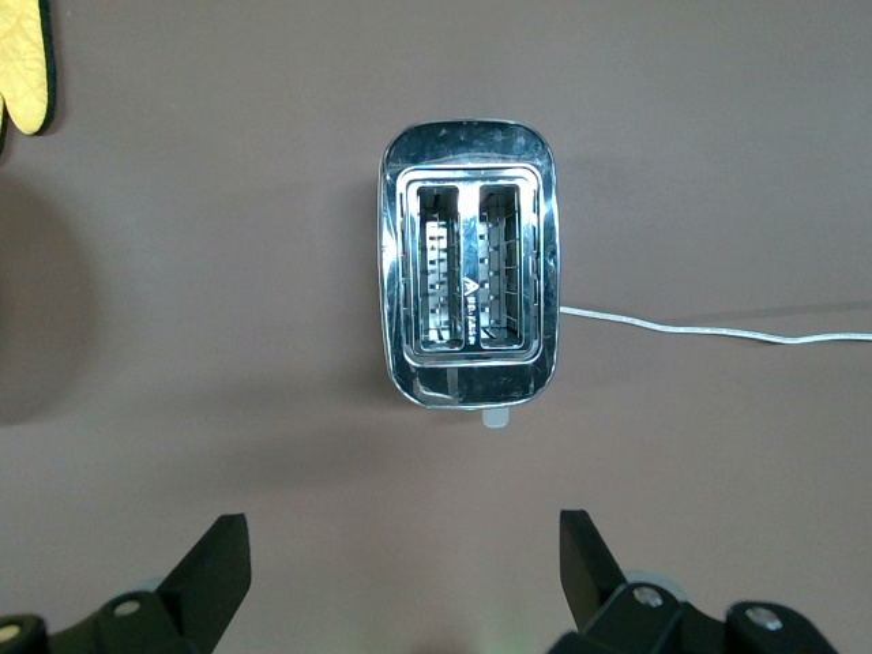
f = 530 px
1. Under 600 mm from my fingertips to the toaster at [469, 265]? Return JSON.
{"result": true}
